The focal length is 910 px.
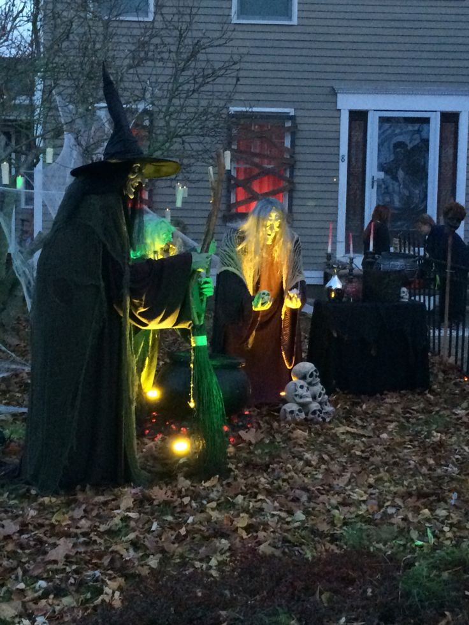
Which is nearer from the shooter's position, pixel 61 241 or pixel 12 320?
pixel 61 241

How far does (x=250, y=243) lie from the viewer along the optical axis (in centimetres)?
797

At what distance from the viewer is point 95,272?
17.9 ft

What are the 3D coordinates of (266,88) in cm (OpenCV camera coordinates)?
(50, -353, 1438)

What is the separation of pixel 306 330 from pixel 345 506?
6.44m

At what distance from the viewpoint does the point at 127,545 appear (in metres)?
4.85

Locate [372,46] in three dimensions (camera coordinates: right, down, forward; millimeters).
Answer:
(2176, -4202, 14398)

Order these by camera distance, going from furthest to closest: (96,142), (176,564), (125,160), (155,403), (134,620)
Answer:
1. (96,142)
2. (155,403)
3. (125,160)
4. (176,564)
5. (134,620)

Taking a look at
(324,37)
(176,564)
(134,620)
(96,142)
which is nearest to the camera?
(134,620)

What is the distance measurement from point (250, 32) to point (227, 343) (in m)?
7.81

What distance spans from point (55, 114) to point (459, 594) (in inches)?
308

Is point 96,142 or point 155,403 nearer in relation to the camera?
point 155,403

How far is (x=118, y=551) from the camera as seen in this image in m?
4.73

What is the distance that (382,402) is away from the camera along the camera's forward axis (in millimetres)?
8672

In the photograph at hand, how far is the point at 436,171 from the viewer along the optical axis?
47.6 feet

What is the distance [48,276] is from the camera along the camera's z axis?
5457mm

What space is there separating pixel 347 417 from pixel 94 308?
134 inches

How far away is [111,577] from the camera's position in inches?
174

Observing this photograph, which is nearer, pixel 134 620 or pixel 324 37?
pixel 134 620

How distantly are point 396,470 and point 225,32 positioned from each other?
30.6ft

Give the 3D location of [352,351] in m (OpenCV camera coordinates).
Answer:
(1.14, 0.37, 8.80)

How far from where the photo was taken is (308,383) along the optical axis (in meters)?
7.95

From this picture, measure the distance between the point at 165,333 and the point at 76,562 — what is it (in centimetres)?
773
